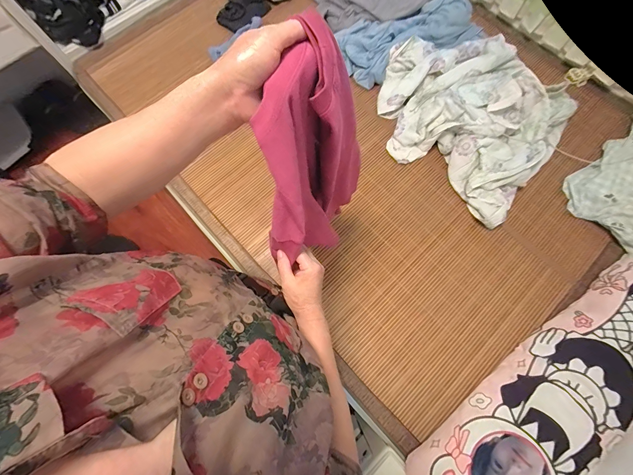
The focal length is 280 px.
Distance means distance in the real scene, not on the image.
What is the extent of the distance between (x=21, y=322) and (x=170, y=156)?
187 millimetres

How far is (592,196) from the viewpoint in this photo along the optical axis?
92.9cm

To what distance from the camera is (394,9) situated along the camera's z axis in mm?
1145

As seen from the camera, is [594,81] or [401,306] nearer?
[401,306]

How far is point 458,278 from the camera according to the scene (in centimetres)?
91.2

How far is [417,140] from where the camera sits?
0.989m

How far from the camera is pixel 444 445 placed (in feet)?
2.314

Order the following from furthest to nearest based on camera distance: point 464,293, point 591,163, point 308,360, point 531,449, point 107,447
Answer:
point 591,163
point 464,293
point 531,449
point 308,360
point 107,447

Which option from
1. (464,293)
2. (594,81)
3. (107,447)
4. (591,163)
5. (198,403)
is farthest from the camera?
(594,81)

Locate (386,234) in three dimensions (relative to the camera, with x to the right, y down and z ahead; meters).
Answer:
(0.237, -0.011, 0.961)

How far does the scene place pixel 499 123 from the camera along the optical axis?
0.982 metres

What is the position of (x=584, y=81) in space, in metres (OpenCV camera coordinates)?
(1.037, -0.607, 1.101)

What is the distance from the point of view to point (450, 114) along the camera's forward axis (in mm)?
962

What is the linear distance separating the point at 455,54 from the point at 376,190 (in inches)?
23.27

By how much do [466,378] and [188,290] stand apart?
836 mm

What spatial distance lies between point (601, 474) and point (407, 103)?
119.7 cm

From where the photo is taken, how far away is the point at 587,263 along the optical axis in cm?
92.1

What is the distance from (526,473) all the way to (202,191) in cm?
118.9

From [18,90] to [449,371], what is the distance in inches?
80.65

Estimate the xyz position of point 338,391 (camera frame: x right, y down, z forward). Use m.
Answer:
(0.032, 0.222, 0.411)

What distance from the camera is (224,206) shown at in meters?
0.990

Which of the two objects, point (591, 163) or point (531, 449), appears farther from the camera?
point (591, 163)

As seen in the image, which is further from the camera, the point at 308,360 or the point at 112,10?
the point at 112,10
